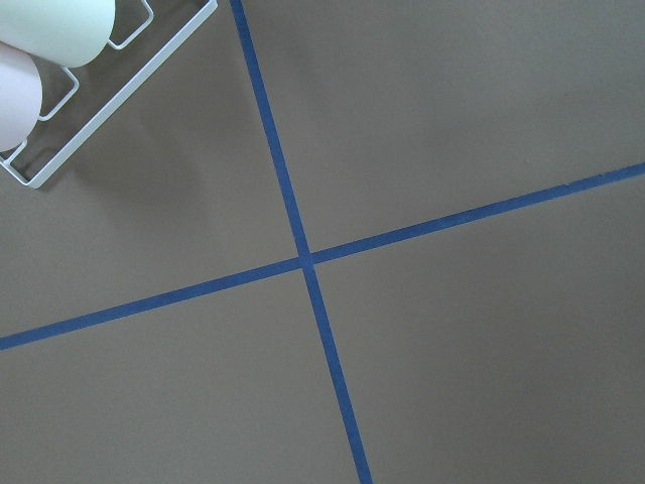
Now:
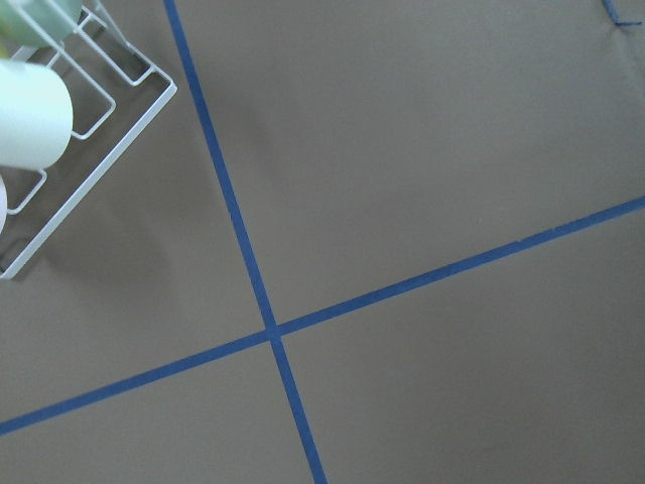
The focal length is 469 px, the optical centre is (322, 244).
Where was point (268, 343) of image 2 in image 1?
[300, 270]
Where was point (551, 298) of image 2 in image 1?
[596, 244]
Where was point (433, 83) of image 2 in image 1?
[487, 14]
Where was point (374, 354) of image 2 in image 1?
[409, 289]
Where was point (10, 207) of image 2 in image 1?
[41, 113]
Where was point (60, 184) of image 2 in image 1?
[93, 94]
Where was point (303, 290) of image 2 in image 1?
[340, 220]
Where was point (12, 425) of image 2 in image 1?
[32, 338]
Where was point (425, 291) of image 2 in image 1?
[466, 229]
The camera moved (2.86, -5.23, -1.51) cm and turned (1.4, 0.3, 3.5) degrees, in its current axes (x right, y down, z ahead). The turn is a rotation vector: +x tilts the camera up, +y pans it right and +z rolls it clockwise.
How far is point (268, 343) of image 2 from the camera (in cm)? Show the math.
Same point in image 1: (300, 270)
Lens distortion: small
Without the rotation = (300, 270) rotated by (-1.4, -0.3, -3.5) degrees = (299, 283)
Disparity in y = 283 - 343 = -60 px
Pixels from centre = 283 - 244 = 39 px
Depth = (focal length * move down - pixels from centre * move ahead) / disparity = (469 * (-5.23) - 39 * (-1.51)) / (-60) = (-2452.87 - (-58.89)) / (-60) = -2393.98 / (-60) = 39.9 cm
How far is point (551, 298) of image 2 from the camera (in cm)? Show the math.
Same point in image 1: (596, 244)
Lens distortion: small
Without the rotation = (596, 244) rotated by (-1.4, -0.3, -3.5) degrees = (593, 239)
Disparity in y = 239 - 298 = -59 px
Pixels from centre = 239 - 244 = -5 px
Depth = (focal length * move down - pixels from centre * move ahead) / disparity = (469 * (-5.23) - (-5) * (-1.51)) / (-59) = (-2452.87 - 7.55) / (-59) = -2460.42 / (-59) = 41.7 cm
